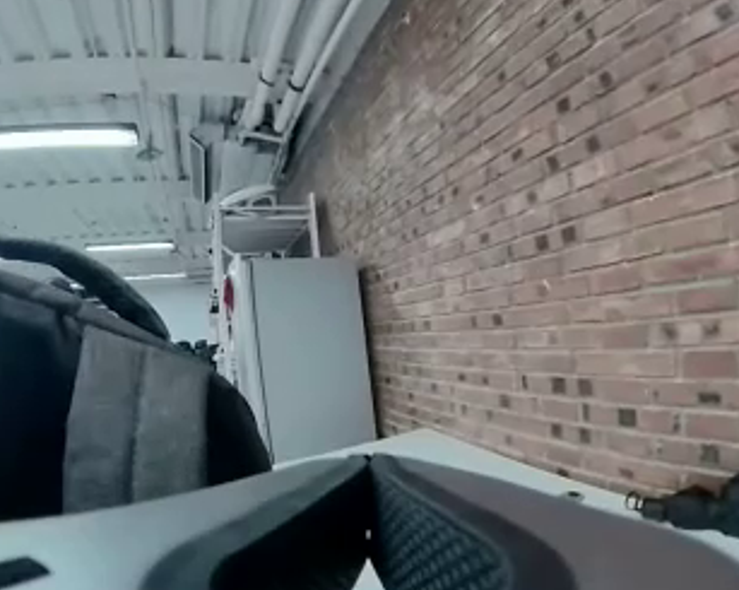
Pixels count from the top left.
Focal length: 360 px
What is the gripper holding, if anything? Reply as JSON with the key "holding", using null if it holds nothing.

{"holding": null}

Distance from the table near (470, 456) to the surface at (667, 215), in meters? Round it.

about 0.8 meters

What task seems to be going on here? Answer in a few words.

Unclear, possibly handling a bag

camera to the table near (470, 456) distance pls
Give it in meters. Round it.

about 1.0 meters

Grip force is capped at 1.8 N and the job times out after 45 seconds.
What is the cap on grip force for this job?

The grip force is capped at 1.8 N.

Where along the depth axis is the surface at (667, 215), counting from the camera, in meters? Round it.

about 0.5 meters

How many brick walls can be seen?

There is one brick wall in view.

